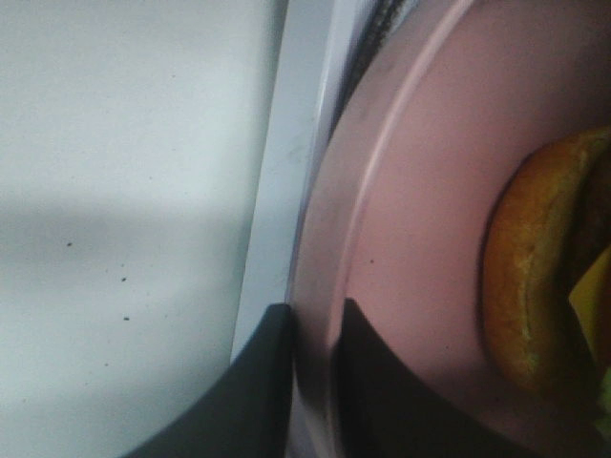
> Sideways and up-down adjustment to point the claw at the plate at pixel column 420, row 190? Answer in a sentence.
The lateral and vertical move bringing the gripper in line with the plate at pixel column 420, row 190 is 3.4 cm right and 2.7 cm up.
> how far forward must the claw go to be level with the plate at pixel column 420, row 190
Answer in a sentence.
In the gripper's forward direction, the gap from the tips to the plate at pixel column 420, row 190 measures 3.2 cm.
